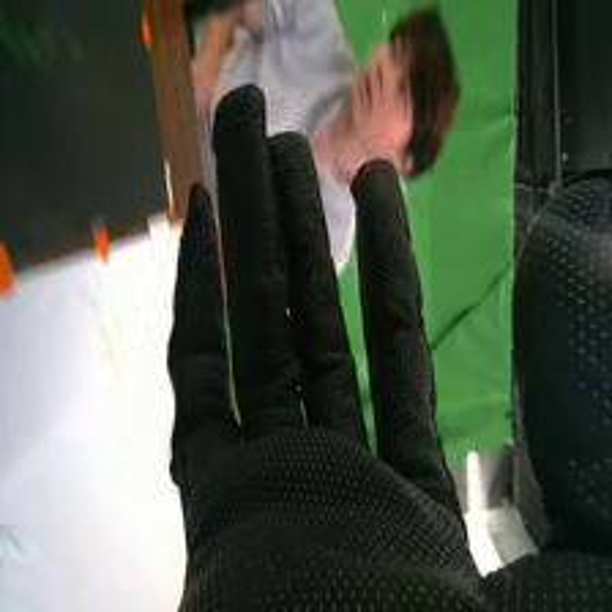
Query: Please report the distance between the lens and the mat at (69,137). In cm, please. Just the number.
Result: 21.0
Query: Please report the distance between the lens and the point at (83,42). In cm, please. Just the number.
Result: 22.8
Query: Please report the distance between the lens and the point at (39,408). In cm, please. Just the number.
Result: 17.4
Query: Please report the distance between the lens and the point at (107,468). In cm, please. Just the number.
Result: 21.9
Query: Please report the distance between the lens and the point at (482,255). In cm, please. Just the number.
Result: 132.1
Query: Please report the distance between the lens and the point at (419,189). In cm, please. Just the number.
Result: 128.2
